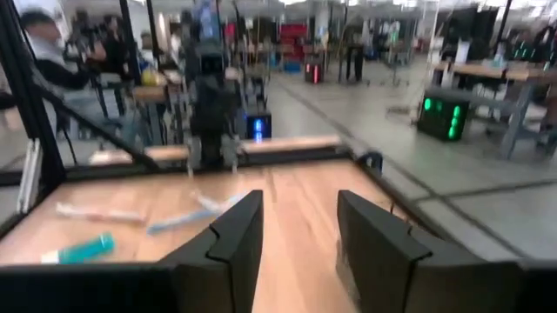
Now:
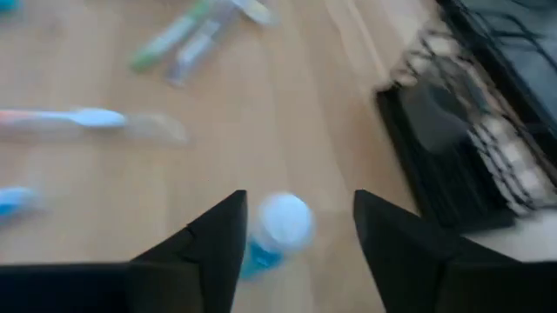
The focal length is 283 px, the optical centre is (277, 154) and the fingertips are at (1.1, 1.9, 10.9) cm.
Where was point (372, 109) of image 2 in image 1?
[336, 277]
